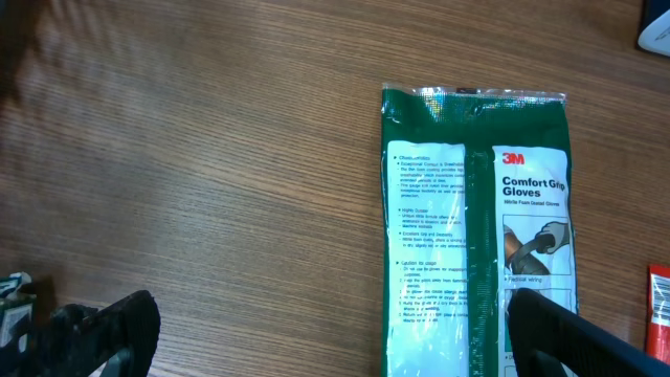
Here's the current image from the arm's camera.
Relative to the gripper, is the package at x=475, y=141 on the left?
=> No.
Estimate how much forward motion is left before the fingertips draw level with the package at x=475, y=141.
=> 15.5 centimeters.
